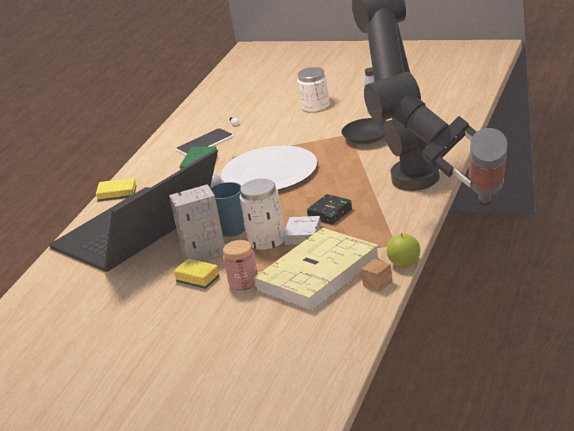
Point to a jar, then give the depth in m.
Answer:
[240, 264], 2.672 m

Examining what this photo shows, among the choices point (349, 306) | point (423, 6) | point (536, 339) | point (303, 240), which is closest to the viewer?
point (349, 306)

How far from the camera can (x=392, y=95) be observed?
2.715 meters

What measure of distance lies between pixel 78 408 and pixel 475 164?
953 mm

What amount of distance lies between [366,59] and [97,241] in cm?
117.4

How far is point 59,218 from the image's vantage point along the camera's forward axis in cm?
447.1

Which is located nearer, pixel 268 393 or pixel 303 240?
pixel 268 393

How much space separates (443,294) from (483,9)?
0.868 metres

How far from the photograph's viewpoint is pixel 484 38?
12.289 ft

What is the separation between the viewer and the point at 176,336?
2592 millimetres

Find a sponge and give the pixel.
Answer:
(196, 273)

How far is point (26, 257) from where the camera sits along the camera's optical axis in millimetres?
4255

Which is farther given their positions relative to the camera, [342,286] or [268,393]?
[342,286]

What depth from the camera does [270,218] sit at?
280.2 centimetres

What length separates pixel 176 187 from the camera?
2.869 meters

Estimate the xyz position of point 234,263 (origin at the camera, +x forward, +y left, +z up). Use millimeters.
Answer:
(2671, 114, -104)

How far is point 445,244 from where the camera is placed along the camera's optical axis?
3.924 m

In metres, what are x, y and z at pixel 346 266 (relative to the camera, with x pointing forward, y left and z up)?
(2.664, -0.129, -0.112)

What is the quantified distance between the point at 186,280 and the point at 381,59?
669 mm
